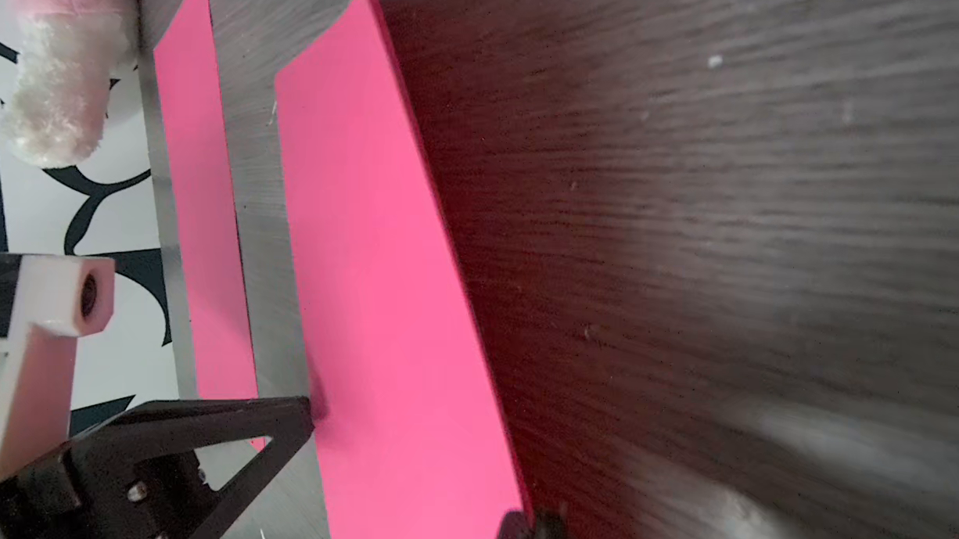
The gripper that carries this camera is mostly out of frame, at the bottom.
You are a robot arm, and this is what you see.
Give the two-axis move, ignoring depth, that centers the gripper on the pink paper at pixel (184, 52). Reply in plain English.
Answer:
You point straight at the pink paper at pixel (184, 52) after moving 0.266 m left and 0.031 m up.
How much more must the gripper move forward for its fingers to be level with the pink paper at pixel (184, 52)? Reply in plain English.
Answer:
The axial distance from the jaws to the pink paper at pixel (184, 52) is 0.333 m.
